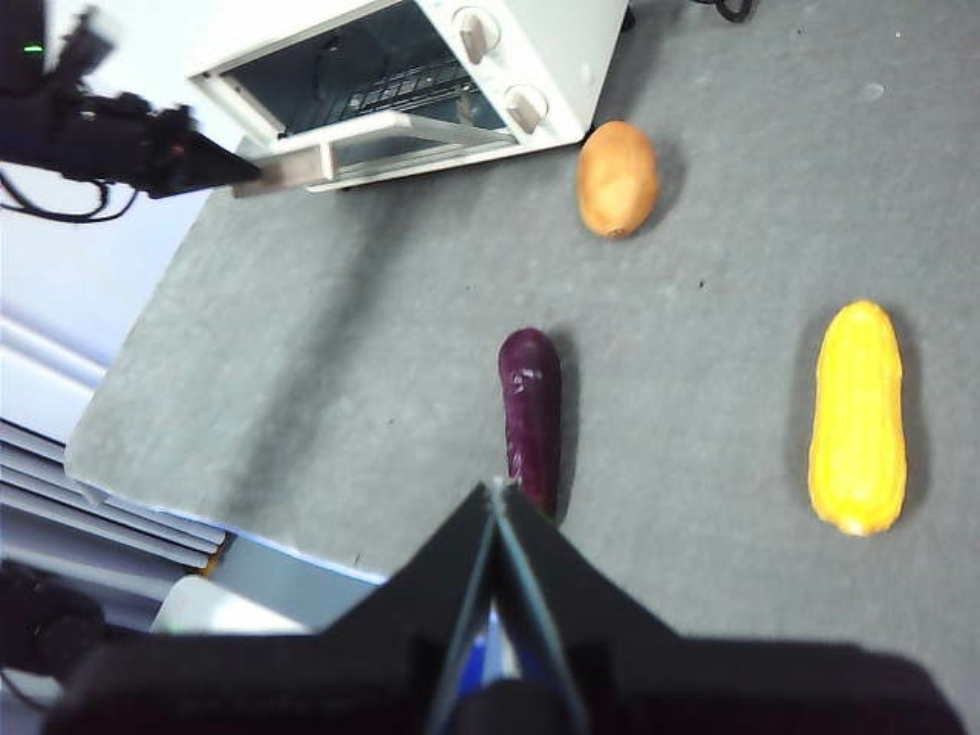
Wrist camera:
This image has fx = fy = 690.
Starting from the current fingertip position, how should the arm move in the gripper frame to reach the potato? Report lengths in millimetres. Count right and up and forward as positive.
(85, 18, 401)
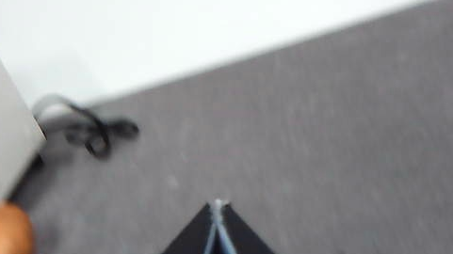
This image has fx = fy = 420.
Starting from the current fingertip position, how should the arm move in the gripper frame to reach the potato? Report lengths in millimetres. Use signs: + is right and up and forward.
(-206, -174, 220)
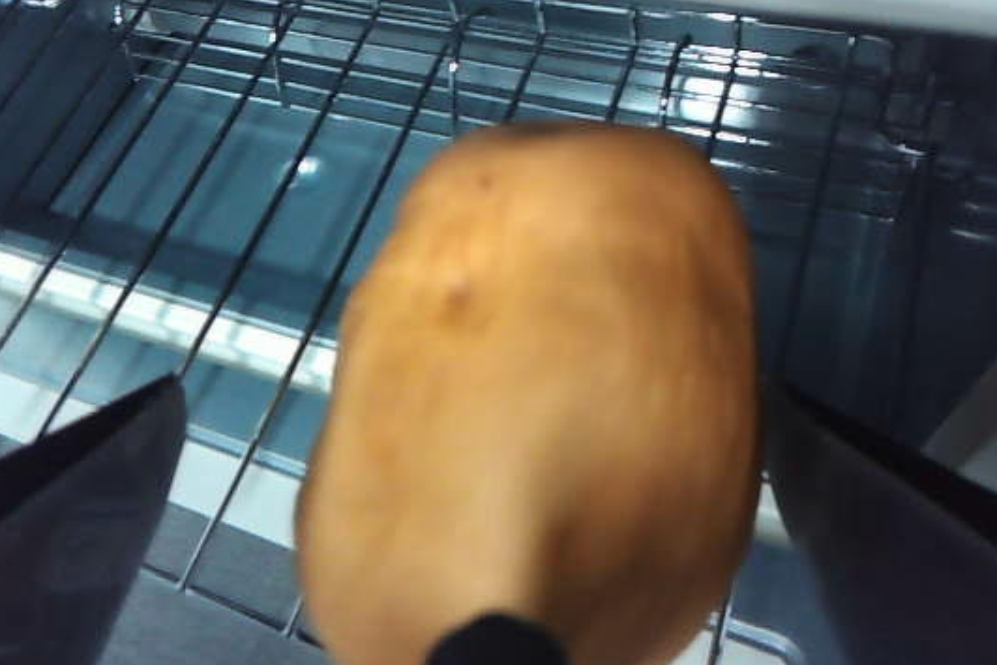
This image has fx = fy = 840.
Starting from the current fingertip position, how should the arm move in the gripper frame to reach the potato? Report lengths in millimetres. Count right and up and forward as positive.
(6, 25, -38)
